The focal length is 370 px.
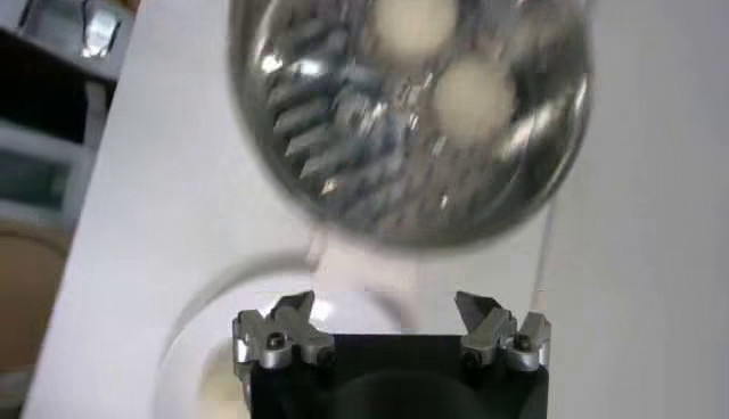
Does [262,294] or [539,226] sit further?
[539,226]

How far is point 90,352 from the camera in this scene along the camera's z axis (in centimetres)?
42.9

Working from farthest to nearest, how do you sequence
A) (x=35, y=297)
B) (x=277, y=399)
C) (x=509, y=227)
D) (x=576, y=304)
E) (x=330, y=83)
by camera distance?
(x=35, y=297)
(x=576, y=304)
(x=330, y=83)
(x=509, y=227)
(x=277, y=399)

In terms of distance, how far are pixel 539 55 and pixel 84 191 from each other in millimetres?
974

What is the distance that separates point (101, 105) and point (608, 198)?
104.7 centimetres

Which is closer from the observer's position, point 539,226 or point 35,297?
point 539,226

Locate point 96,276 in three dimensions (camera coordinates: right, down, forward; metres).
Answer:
(-0.319, 0.076, 0.432)

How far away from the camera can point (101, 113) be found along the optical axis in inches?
33.75

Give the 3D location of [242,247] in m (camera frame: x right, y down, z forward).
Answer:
(-0.157, 0.045, 0.462)

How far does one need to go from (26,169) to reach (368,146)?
2.987 ft

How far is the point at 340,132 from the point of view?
351mm

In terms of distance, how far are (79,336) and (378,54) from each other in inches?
18.09

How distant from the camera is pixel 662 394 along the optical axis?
535 millimetres

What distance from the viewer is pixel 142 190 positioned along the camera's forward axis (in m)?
0.443

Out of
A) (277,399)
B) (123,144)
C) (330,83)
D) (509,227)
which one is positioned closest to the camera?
(277,399)

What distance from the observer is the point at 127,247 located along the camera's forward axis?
43.8 cm

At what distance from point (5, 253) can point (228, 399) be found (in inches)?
29.64

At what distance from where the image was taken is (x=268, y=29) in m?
0.325

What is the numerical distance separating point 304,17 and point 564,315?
0.504 m

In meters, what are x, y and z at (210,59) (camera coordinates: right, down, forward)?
(-0.197, -0.188, 0.460)

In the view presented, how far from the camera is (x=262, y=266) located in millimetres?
465

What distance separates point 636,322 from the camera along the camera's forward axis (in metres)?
0.544

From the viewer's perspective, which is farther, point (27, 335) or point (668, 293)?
point (27, 335)
